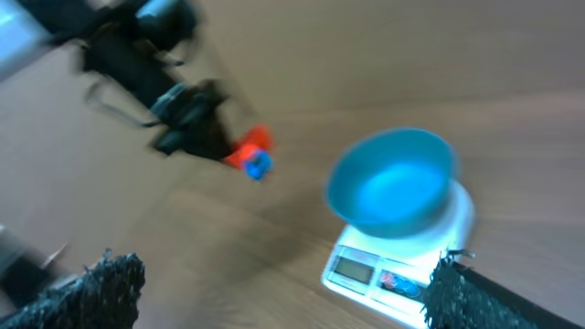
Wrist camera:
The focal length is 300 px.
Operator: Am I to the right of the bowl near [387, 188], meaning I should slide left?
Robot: No.
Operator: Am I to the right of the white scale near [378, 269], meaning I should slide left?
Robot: No.
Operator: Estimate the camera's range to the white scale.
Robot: 15.1 in.
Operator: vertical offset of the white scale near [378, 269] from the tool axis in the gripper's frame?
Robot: 8.4 in down.
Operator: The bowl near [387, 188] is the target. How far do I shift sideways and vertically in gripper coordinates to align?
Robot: 5.7 in right; 5.9 in down.
